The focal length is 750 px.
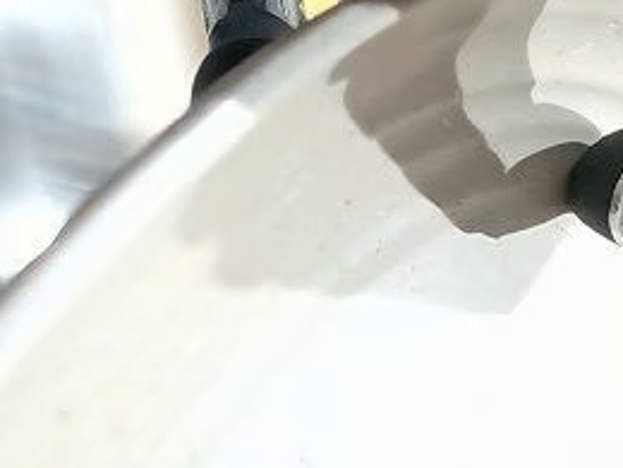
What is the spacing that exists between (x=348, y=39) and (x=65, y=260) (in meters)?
0.038

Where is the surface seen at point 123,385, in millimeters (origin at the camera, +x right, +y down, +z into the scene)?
(-20, 16, 86)

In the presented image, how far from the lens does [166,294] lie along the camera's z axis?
84 millimetres

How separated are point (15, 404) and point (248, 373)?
0.111ft

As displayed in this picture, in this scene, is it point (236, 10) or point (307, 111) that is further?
point (236, 10)

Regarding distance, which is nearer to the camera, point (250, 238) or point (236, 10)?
point (250, 238)

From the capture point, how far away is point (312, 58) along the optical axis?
0.274 ft

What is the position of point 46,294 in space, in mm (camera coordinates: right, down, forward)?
(-23, 5, 71)

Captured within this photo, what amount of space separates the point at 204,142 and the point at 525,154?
59 millimetres

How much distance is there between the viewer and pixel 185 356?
0.304ft

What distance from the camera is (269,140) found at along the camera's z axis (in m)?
0.084

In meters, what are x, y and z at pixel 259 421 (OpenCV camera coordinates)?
(-0.007, 0.025, 0.107)

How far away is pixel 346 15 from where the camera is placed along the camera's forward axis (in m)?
0.084

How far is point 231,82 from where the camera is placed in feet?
0.263

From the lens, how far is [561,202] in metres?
0.126

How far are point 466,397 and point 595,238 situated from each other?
0.126 ft

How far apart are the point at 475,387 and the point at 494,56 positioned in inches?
2.40

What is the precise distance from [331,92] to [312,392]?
4.6cm

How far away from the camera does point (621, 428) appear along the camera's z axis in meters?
0.150

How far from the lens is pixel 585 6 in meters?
0.103
